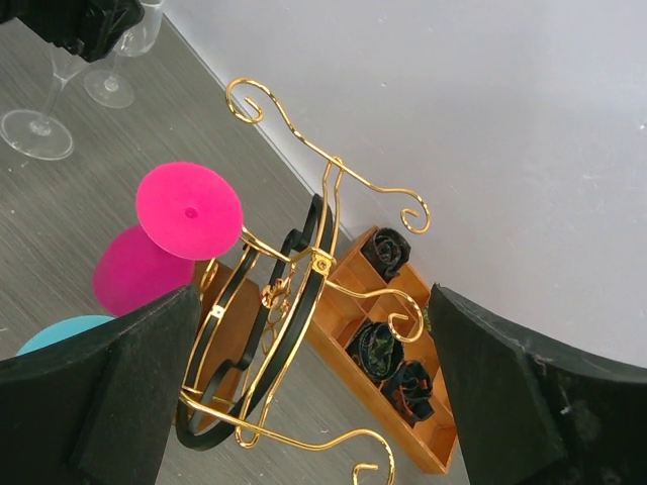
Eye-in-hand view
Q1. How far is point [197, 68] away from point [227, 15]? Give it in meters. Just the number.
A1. 0.105

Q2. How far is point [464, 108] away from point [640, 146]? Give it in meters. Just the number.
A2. 0.219

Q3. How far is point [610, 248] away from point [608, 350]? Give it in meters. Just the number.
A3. 0.194

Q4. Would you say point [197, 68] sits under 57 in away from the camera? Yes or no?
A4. Yes

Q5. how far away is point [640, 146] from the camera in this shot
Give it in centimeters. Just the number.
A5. 48.7

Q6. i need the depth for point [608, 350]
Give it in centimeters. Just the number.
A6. 64.3

